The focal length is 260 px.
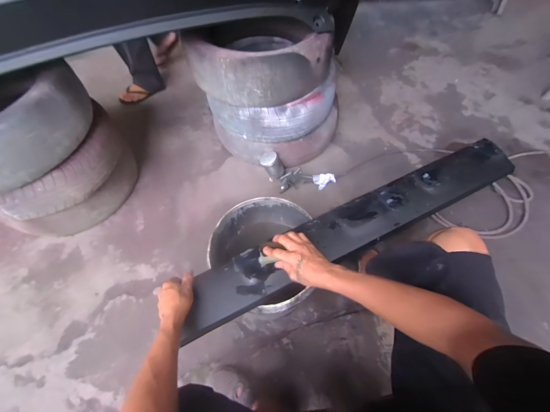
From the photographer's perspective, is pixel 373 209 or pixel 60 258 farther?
pixel 60 258

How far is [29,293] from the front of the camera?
0.957 meters

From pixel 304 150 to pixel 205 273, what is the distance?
0.737m

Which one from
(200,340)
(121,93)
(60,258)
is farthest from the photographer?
(121,93)

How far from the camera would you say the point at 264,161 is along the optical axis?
1.112 meters

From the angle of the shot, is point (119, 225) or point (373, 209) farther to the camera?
point (119, 225)

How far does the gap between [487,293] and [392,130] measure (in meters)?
1.094

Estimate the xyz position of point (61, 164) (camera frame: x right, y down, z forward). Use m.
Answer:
(-0.656, -0.127, 0.804)

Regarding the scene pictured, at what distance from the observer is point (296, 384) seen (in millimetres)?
772

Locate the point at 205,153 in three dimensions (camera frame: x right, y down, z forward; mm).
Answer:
(-340, -256, 1274)

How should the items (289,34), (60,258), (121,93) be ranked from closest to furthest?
1. (60,258)
2. (289,34)
3. (121,93)

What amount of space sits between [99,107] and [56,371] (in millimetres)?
903

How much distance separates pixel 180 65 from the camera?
4.624 ft

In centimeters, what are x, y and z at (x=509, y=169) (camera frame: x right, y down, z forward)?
(69.8, -10.9, 78.1)

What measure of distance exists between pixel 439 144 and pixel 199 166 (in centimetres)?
119.3

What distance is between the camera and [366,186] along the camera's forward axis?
3.717 ft

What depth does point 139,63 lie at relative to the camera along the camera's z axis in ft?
4.515

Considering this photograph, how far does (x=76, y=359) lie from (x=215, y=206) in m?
0.717

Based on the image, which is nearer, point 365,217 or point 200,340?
point 365,217

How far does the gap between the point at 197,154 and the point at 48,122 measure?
0.614 meters

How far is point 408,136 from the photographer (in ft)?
4.492

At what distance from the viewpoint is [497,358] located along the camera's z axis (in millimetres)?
342

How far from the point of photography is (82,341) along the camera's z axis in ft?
2.910
